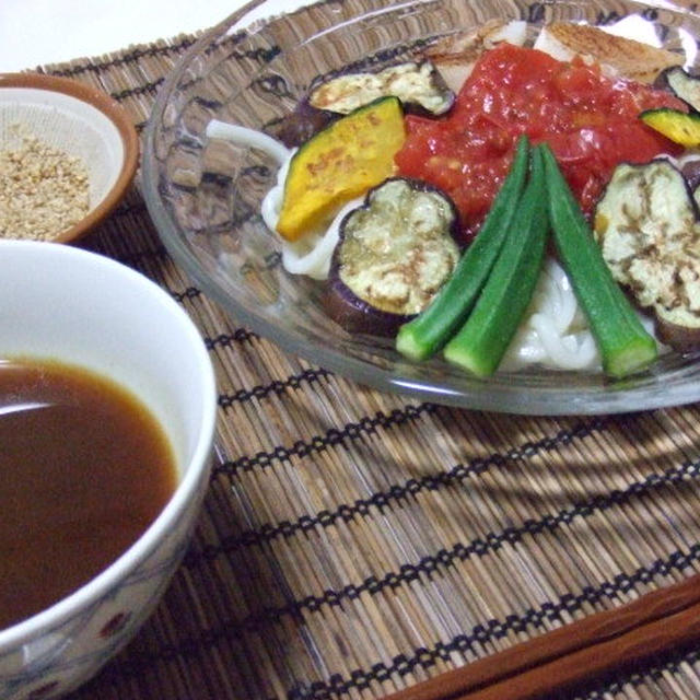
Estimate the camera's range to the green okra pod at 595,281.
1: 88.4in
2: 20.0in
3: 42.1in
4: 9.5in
2
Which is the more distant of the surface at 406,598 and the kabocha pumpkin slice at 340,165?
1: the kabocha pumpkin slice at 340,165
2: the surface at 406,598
1
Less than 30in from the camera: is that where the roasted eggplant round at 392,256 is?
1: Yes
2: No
1
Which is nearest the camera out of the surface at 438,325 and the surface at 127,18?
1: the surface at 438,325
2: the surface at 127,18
1
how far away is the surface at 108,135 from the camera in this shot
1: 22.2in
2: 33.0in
1
